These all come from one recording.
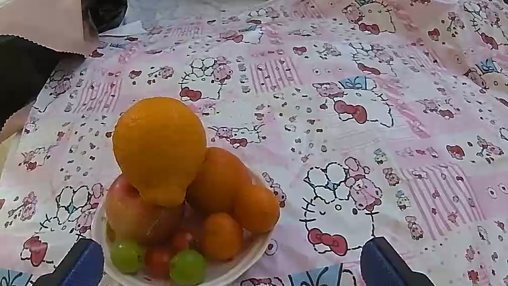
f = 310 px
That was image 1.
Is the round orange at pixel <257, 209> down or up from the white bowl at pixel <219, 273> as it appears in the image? up
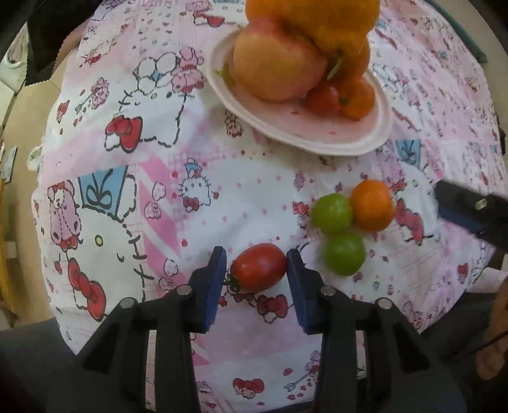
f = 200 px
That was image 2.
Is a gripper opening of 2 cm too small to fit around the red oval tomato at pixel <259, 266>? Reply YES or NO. YES
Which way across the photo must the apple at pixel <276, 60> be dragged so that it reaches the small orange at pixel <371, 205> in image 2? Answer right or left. right
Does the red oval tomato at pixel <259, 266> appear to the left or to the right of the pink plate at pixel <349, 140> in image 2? left
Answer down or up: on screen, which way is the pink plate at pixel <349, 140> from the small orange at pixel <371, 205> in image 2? up
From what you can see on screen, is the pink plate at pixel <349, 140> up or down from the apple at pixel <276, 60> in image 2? down
